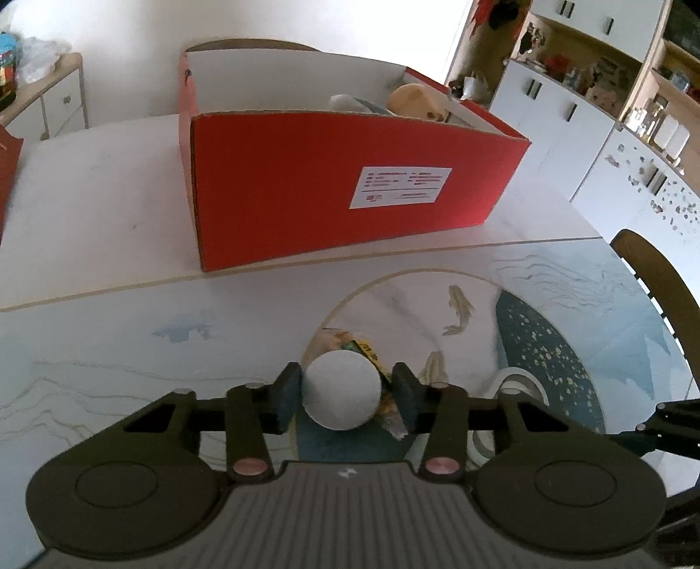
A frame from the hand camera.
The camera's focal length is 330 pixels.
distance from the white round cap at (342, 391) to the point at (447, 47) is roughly 130 centimetres
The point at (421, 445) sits 16 centimetres from the camera.
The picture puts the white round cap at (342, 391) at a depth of 14 centimetres.
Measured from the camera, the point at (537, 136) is 176 centimetres away.
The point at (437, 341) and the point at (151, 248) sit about 21 centimetres from each other.
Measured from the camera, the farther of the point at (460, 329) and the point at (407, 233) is the point at (407, 233).
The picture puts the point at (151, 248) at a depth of 20 centimetres.
